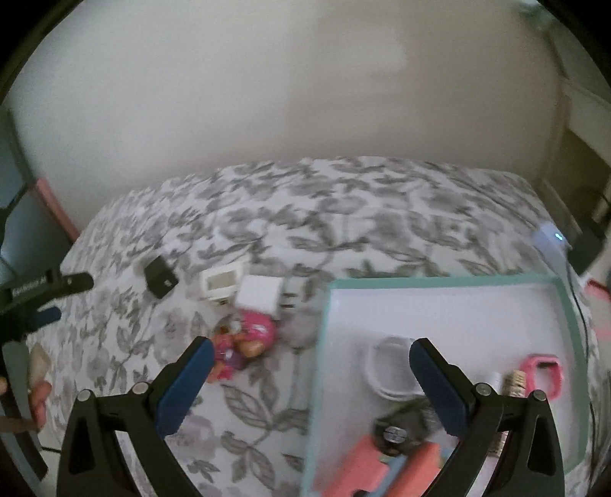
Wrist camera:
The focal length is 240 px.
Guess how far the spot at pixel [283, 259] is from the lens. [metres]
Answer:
0.278
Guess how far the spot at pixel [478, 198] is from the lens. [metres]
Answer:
0.292
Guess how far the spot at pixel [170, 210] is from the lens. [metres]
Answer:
0.417
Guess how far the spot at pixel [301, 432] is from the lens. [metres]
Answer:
0.163
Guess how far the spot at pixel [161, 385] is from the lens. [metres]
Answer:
0.065
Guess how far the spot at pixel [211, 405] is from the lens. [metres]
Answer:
0.185
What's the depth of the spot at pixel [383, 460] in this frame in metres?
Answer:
0.121
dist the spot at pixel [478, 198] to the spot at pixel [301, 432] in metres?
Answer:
0.393
